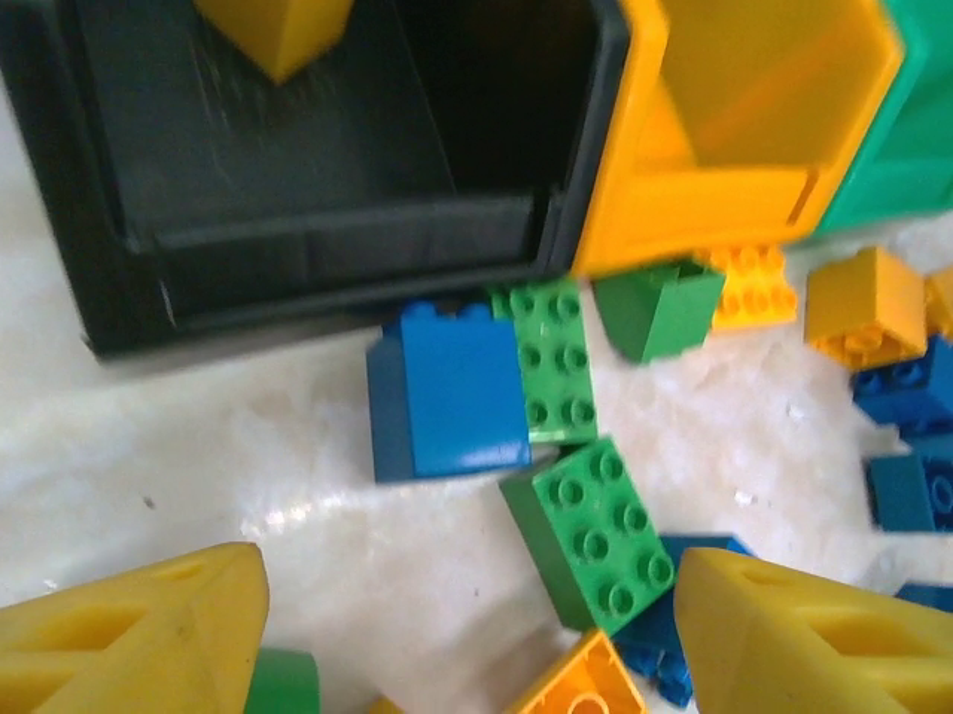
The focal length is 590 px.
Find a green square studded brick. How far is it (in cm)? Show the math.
Location: (593, 528)
Edge pixels: (557, 463), (629, 621)
Apparent size = √((629 − 557)² + (621 − 463)²) = 174 px
True size ≈ 4.6 cm
Distance = focal length × true size / apparent size = 590 × 4.6 / 174 = 15.6 cm
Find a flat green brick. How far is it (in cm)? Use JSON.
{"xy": [554, 357], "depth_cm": 17.3}
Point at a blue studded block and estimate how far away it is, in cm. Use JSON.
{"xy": [447, 390], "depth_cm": 14.3}
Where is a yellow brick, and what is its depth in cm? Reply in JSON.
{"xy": [276, 30], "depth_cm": 16.0}
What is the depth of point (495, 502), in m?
0.175
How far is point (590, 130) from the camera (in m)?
0.141
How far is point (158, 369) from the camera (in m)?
0.146
